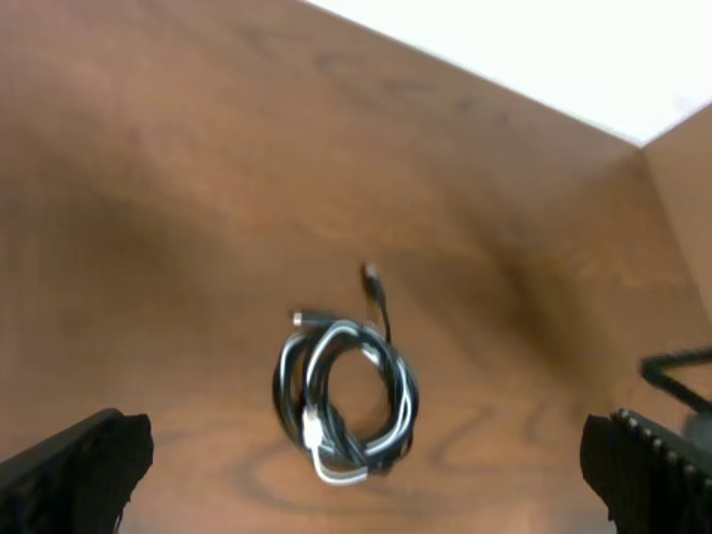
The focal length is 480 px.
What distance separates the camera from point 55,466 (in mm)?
71

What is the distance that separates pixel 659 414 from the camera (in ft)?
2.252

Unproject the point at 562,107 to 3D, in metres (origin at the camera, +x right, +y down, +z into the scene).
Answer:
(0.389, -0.300, 0.891)

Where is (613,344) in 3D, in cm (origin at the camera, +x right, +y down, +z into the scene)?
(37.9, 11.5, 69.4)

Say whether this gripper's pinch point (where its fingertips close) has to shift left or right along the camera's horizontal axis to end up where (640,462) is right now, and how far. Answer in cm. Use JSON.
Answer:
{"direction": "right", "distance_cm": 4.4}

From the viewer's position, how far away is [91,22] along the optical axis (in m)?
0.455

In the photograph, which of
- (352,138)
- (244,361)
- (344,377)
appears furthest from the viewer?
(352,138)

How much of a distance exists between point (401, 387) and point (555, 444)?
0.237 m

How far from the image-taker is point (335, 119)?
0.575m

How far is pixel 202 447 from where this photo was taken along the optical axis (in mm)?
365

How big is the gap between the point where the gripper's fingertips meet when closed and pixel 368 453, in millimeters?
337

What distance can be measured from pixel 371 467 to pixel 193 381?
16.6 centimetres

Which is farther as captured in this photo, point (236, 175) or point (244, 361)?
point (236, 175)

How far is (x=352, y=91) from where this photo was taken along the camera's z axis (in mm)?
609

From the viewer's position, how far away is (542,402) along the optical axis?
57.2 centimetres

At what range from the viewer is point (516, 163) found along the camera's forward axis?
74.6 cm

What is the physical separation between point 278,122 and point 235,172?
0.296ft

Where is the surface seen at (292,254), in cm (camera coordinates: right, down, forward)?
(-6.1, -1.2, 47.2)

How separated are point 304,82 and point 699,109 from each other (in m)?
0.842

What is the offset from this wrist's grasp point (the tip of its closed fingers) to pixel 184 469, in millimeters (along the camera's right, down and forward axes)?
(-126, 114, 258)

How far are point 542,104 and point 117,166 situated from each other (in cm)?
74.0

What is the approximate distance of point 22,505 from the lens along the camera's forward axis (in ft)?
0.207

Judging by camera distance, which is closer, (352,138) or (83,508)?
(83,508)

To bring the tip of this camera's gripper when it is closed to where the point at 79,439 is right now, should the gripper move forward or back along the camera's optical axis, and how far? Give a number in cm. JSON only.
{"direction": "back", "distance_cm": 1.8}

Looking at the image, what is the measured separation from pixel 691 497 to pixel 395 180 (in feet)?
1.769

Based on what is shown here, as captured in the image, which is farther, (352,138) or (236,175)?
(352,138)

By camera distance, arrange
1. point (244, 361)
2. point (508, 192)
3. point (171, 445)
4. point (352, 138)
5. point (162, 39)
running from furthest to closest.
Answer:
point (508, 192)
point (352, 138)
point (162, 39)
point (244, 361)
point (171, 445)
